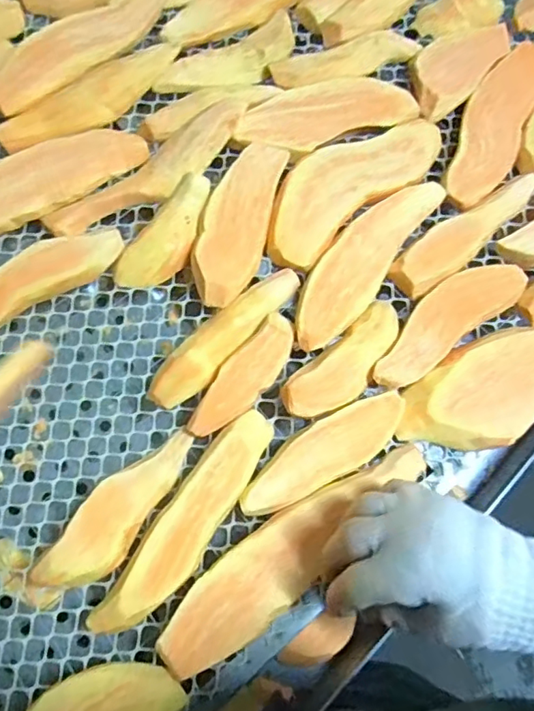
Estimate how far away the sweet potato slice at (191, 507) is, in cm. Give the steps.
Endpoints: (263, 416), (115, 633)
Real size ≈ 20.7 cm
Size in the image = sqrt((263 - 115)^2 + (633 - 416)^2) = 263 px
Focal length ≈ 540 px
Depth = focal length * real size / size in the image = 540 * 20.7 / 263 = 42.5 cm
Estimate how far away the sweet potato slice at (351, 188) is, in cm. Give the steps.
Endpoints: (268, 254), (433, 124)
Real size ≈ 19.8 cm
Size in the image = sqrt((433 - 268)^2 + (254 - 124)^2) = 210 px
Depth = focal length * real size / size in the image = 540 * 19.8 / 210 = 50.9 cm
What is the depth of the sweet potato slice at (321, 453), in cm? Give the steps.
Endpoints: (239, 501), (404, 409)
Real size ≈ 15.4 cm
Size in the image = sqrt((404 - 239)^2 + (501 - 409)^2) = 189 px
Depth = focal length * real size / size in the image = 540 * 15.4 / 189 = 44.0 cm
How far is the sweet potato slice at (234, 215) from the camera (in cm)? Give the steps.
Endpoints: (258, 143), (212, 307)
Real size ≈ 15.4 cm
Size in the image = sqrt((258 - 212)^2 + (307 - 143)^2) = 170 px
Depth = focal length * real size / size in the image = 540 * 15.4 / 170 = 48.9 cm
